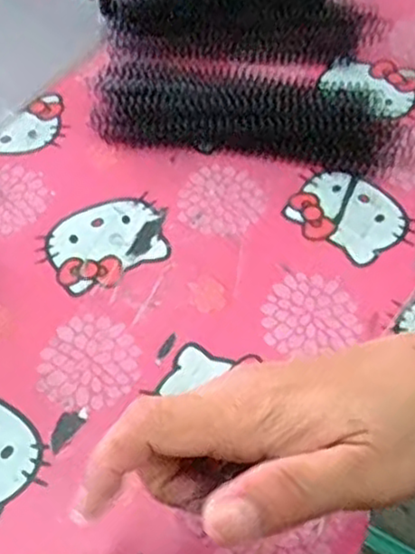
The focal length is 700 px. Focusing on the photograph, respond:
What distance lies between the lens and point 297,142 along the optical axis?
538 mm

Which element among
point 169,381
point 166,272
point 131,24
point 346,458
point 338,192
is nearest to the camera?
point 346,458

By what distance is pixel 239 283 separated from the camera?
47.2 cm

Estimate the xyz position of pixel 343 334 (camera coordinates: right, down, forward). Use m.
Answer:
(0.086, 0.037, 0.454)

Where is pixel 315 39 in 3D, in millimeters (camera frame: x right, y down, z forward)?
(91, -201, 615)

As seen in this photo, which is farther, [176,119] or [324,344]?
[176,119]

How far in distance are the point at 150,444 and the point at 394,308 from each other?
11.07 inches

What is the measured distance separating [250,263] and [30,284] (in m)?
0.150

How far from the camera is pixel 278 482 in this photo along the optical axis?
209mm

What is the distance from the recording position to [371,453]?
21.9 cm

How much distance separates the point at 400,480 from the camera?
221 mm

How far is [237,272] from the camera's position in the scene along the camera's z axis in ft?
1.565

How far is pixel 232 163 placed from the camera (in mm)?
539

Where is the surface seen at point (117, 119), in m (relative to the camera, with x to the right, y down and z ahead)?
(-0.070, -0.121, 0.542)

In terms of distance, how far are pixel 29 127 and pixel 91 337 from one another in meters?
0.205

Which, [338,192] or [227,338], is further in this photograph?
[338,192]

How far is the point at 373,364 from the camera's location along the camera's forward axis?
248 mm

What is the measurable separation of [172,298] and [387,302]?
14.0cm

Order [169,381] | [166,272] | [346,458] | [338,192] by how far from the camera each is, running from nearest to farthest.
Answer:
[346,458] < [169,381] < [166,272] < [338,192]

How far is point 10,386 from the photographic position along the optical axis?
0.411 m

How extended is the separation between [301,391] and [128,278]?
0.822 ft

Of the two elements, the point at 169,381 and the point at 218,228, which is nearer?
the point at 169,381

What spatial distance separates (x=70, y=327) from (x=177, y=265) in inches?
3.37
